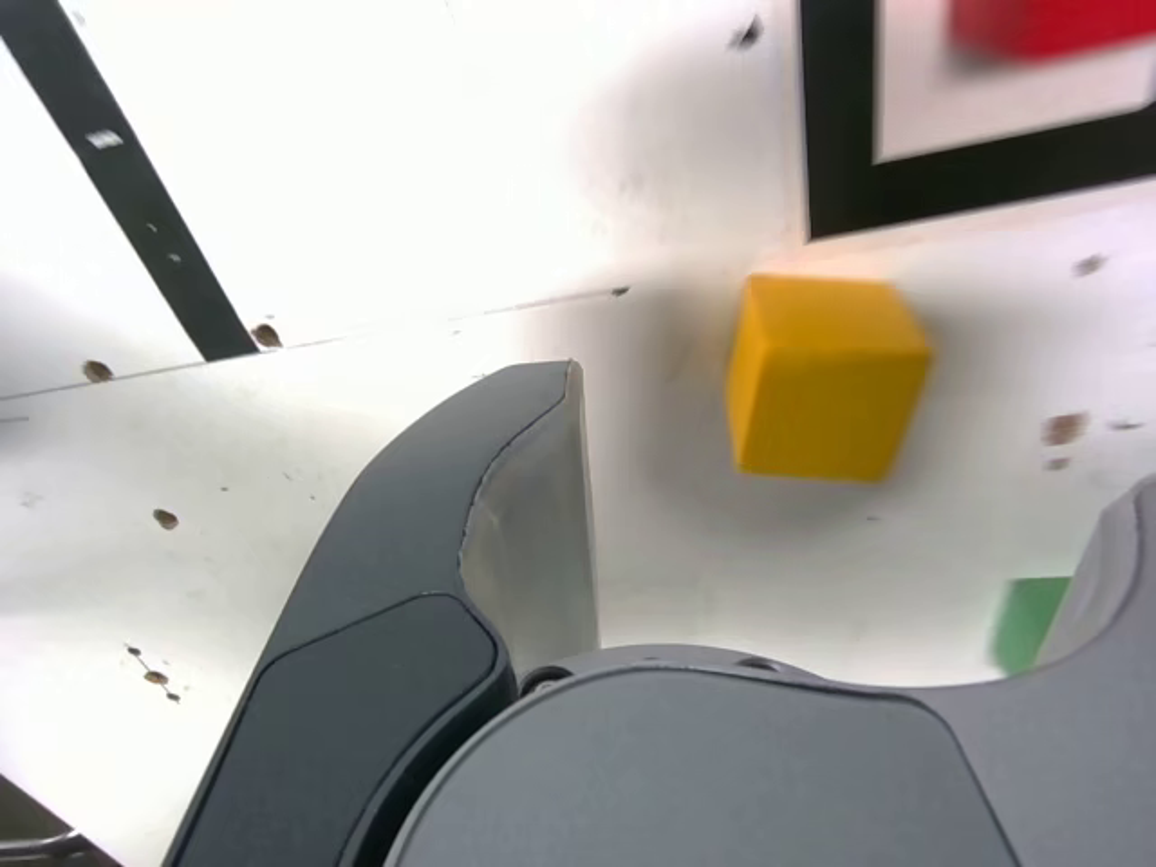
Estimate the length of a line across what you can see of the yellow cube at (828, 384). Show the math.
True size ≈ 5.4 cm
Edges: (821, 478), (836, 280)
Size in the image = √((836 - 821)² + (478 - 280)²) = 199 px
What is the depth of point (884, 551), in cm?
25.6
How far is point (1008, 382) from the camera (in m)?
0.211
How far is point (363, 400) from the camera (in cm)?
23.2
